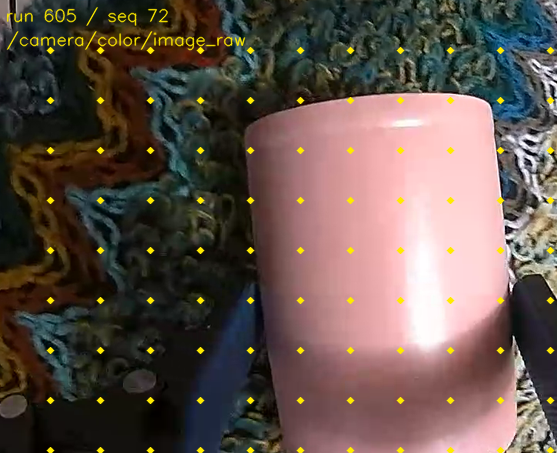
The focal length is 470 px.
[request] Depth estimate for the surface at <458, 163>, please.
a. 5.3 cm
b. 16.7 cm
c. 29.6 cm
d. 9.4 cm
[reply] d.
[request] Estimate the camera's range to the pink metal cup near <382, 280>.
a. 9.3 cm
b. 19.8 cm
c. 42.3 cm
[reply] a.
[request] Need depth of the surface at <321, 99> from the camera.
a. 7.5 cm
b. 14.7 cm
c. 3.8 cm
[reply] b.
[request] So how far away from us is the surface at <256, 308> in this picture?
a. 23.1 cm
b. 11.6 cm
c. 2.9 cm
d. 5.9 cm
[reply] b.
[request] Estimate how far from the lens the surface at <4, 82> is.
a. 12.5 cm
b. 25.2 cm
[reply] a.
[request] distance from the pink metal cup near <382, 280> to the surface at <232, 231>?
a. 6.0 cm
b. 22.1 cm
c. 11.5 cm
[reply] a.
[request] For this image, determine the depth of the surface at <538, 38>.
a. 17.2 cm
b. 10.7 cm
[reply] a.
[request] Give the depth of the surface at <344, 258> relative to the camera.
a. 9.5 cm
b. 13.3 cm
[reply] a.
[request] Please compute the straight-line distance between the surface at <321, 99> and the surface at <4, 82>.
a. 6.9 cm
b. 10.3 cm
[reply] b.
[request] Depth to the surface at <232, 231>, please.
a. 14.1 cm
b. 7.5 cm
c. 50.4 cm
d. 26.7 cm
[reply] a.
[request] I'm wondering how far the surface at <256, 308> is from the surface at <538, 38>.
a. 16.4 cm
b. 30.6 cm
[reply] a.
